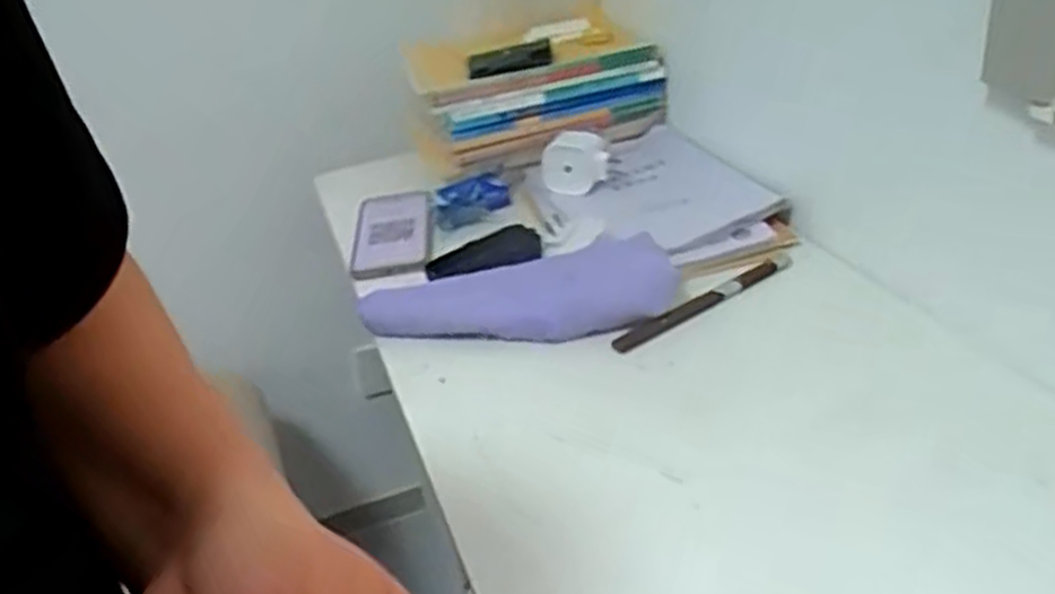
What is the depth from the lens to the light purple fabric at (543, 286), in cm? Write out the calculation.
Edges: (376, 335), (675, 266)
Physical size parallel to the image plane ~ 26.4 cm
Size in pixels = sqrt((675 - 376)**2 + (335 - 266)**2) = 307 px
Focal length ~ 890 px
Depth = focal length * physical size / size in pixels = 890 * 26.4 / 307 = 76.5 cm
